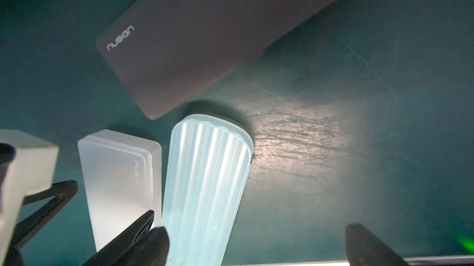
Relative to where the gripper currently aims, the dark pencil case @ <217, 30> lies 2.6 cm left and 8.9 cm up.
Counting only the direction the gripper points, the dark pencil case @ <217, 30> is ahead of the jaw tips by 8.5 cm.
